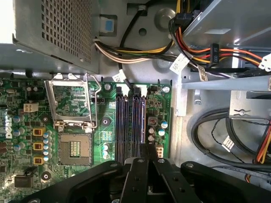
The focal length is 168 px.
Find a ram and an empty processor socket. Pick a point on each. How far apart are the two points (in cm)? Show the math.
Ram: pixel (143, 116), depth ~ 19.8 cm
Empty processor socket: pixel (74, 148), depth ~ 21.1 cm
Gap across the image ~ 9.7 cm
Depth gap = 21.1 - 19.8 = 1.3 cm
Straight-line distance = sqrt(gap across the image**2 + depth gap**2) = sqrt(9.7**2 + 1.3**2) = 9.8 cm
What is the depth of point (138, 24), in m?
0.208
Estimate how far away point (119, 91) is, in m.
0.189
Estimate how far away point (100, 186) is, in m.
0.099
